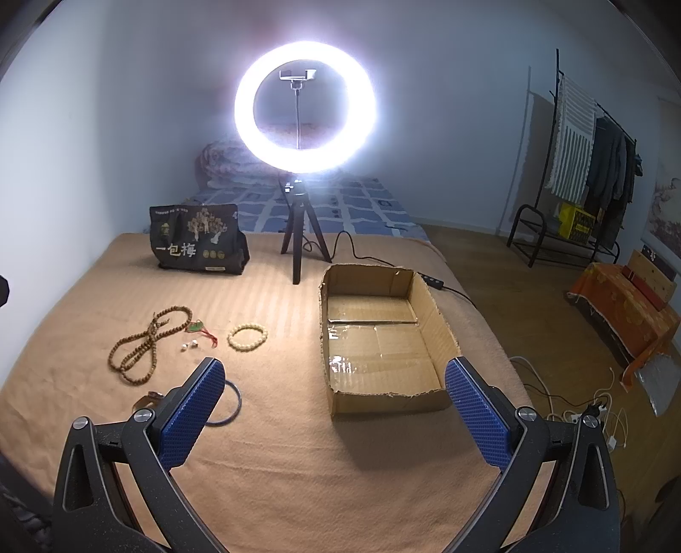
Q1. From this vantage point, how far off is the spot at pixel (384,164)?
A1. 164 cm

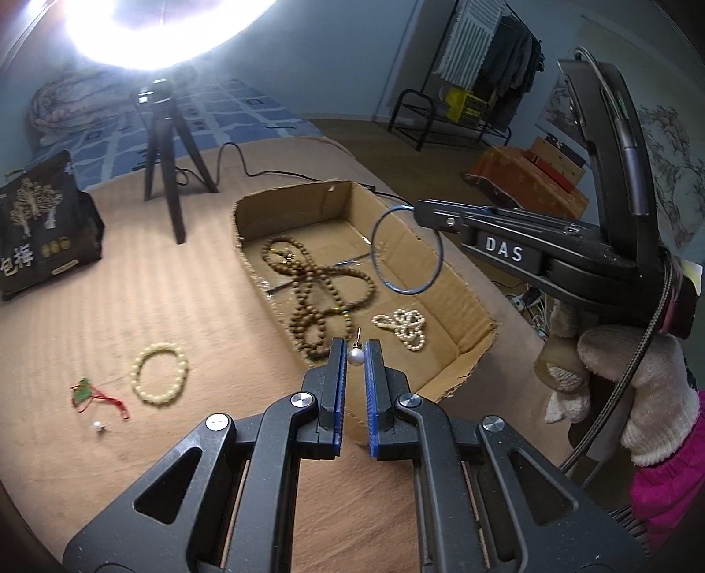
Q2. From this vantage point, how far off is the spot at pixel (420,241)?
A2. 29 cm

